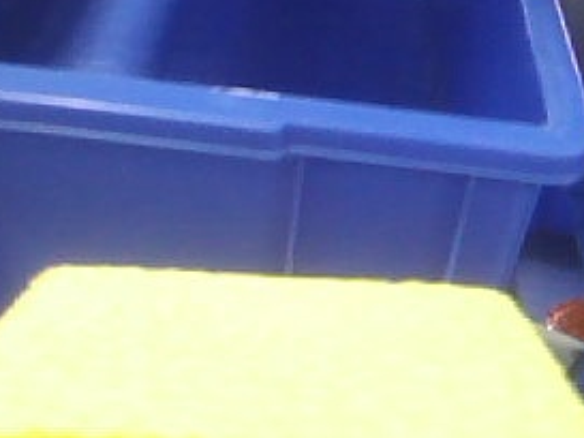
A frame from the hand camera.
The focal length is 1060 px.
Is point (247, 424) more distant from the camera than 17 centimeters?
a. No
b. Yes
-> a.
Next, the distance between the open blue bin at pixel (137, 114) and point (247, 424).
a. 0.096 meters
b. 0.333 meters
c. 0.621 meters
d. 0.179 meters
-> b.
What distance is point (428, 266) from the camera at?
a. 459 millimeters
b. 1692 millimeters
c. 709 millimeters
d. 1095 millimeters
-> a.
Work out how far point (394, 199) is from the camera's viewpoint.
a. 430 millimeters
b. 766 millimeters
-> a.
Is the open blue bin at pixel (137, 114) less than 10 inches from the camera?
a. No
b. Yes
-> a.
